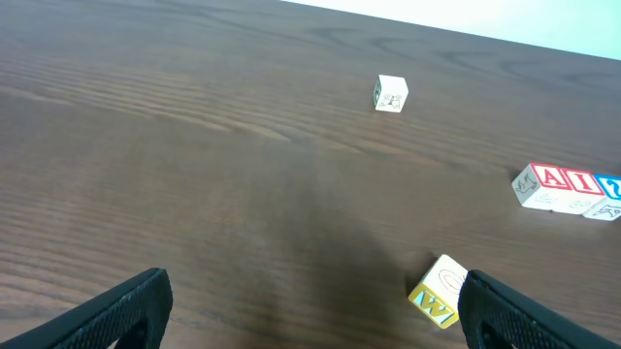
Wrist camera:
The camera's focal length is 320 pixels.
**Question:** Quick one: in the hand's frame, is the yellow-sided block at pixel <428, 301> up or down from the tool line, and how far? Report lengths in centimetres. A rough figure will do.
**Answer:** down 9 centimetres

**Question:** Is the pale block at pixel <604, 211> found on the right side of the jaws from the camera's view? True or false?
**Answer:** true

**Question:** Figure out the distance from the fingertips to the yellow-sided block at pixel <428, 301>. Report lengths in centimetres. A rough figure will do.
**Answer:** 14 centimetres

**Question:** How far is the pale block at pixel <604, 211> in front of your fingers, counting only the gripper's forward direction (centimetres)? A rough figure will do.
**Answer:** 17 centimetres

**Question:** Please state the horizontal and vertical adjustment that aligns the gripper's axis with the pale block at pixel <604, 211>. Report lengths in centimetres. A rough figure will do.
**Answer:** right 27 centimetres, down 9 centimetres

